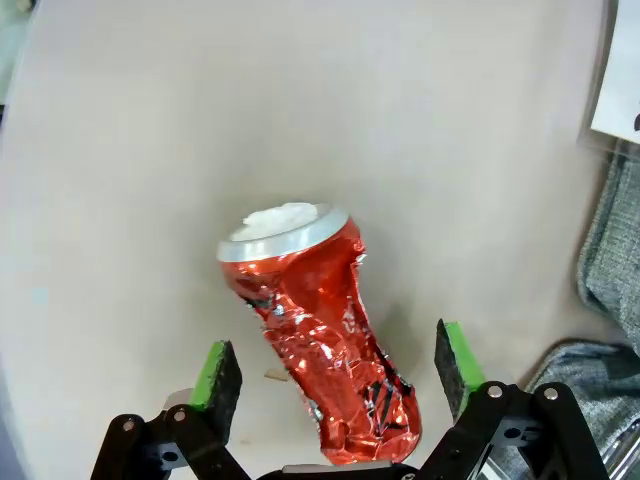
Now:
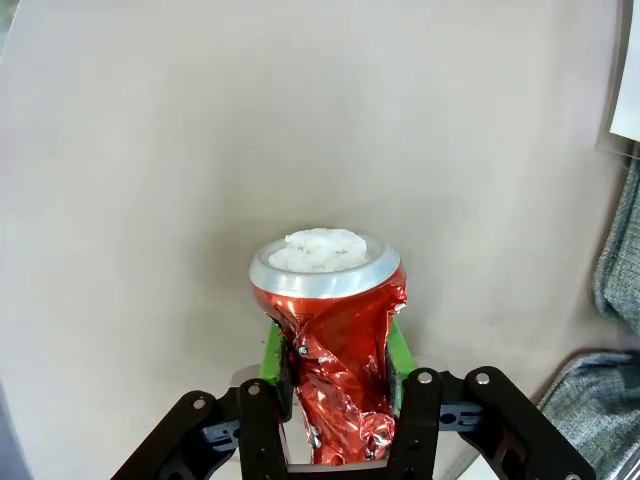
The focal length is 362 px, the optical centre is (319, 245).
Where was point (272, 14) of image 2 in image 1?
[271, 15]
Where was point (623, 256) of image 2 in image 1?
[604, 246]
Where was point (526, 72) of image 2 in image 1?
[509, 71]
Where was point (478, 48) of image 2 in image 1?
[463, 49]
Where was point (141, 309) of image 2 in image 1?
[141, 292]
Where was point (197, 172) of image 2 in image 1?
[198, 161]
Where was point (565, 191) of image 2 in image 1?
[547, 184]
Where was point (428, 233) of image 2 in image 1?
[414, 221]
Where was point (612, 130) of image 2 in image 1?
[593, 126]
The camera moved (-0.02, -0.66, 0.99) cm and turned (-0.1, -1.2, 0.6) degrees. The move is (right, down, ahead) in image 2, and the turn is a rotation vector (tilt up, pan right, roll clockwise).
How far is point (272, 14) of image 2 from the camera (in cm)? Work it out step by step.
Match in image 1: (271, 15)
Lens distortion: too large to triangulate
Depth by eye ≈ 12.2 cm
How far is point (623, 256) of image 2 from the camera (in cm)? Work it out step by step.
Match in image 1: (604, 246)
Lens distortion: too large to triangulate
Depth by eye ≈ 14.4 cm
